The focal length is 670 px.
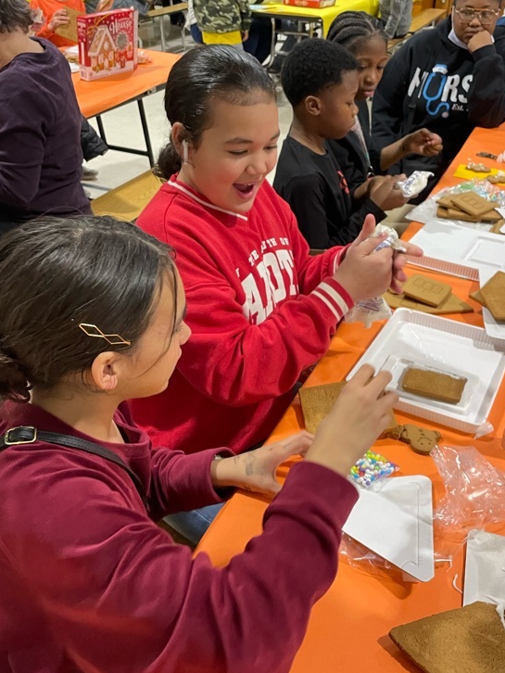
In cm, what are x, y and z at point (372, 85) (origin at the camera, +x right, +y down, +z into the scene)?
(46, -96, 251)

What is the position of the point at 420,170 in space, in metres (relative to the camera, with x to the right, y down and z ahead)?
(0.77, -0.76, 2.99)

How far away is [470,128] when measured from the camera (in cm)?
304

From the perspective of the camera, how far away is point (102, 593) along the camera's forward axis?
713mm

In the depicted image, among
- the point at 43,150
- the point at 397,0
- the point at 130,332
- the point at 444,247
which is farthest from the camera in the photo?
the point at 397,0

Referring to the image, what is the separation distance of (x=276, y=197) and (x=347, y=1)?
5.51 meters

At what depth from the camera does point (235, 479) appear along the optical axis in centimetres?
110

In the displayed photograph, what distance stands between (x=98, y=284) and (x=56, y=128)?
1.79 meters

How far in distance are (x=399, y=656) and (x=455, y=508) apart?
279 millimetres

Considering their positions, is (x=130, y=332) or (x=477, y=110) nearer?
(x=130, y=332)

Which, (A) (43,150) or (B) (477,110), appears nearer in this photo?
(A) (43,150)

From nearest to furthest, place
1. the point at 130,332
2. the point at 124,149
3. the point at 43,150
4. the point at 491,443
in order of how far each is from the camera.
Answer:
the point at 130,332 < the point at 491,443 < the point at 43,150 < the point at 124,149

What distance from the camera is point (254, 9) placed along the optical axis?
19.1ft

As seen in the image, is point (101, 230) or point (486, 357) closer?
point (101, 230)

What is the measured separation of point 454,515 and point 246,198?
761 millimetres

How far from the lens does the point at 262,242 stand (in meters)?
1.51

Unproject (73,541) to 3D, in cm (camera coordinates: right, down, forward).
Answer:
(-19, 22, 72)

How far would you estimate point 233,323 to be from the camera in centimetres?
130

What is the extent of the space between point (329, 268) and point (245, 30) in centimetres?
495

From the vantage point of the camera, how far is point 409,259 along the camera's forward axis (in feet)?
5.90

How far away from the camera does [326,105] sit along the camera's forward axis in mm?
2002

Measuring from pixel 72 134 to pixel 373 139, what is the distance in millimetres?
1416

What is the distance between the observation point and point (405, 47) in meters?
3.04
